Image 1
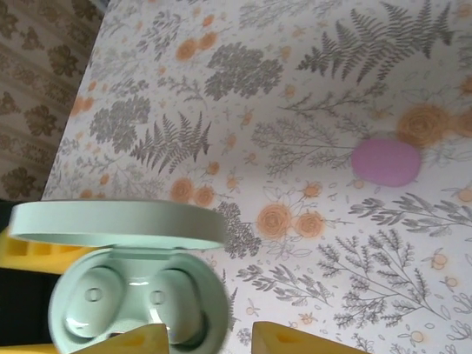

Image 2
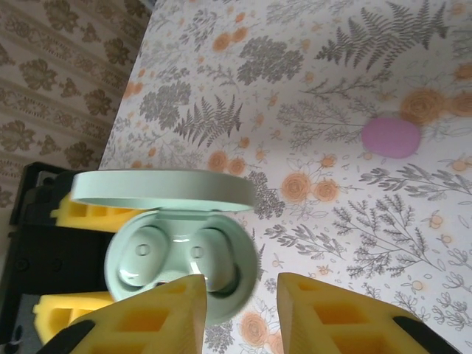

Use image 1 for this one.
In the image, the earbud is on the left.
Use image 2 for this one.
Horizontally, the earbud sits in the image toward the left.
